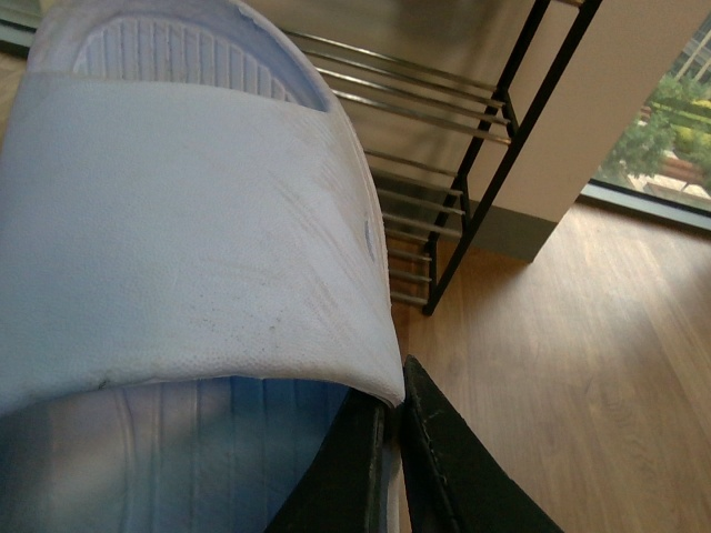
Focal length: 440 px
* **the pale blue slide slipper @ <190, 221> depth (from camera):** 7.4 centimetres
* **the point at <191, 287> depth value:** 6.7 centimetres
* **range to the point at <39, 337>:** 6.2 centimetres
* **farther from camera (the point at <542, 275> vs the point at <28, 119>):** the point at <542, 275>
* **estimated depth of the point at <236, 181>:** 8.2 centimetres
